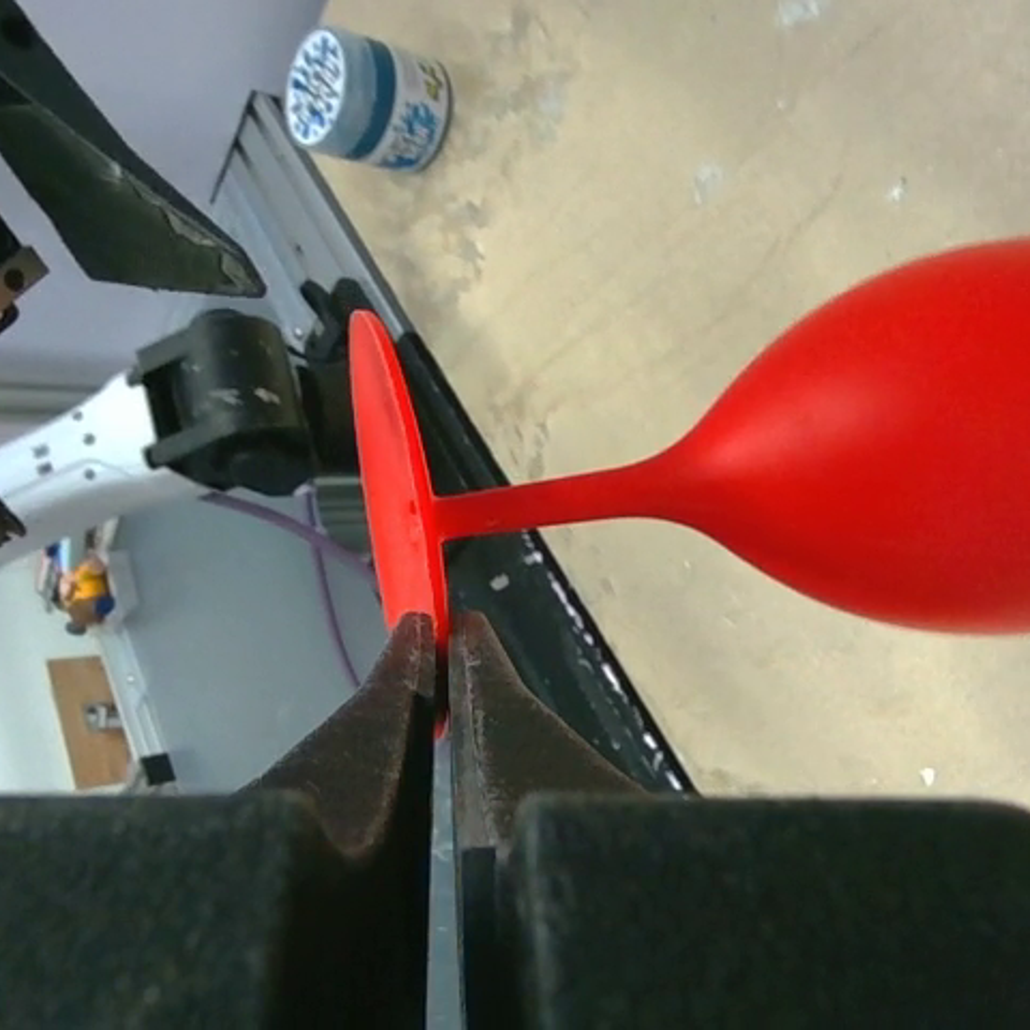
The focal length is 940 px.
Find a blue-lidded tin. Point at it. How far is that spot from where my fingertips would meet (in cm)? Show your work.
Where the fingertips would meet: pixel (442, 625), depth ≈ 15.0 cm
Blue-lidded tin: pixel (370, 95), depth ≈ 48.8 cm
Forward = object depth - fingertip depth = 48.8 - 15.0 = 33.8 cm
Right of the fingertips ≈ -4.2 cm
Down from the fingertips ≈ -24.4 cm
Straight-line distance = √(forward² + right² + down²) = √(33.8² + (-4.2)² + (-24.4)²) = 41.9 cm
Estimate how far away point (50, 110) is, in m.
0.21
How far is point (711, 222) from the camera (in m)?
0.39
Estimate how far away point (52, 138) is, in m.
0.22
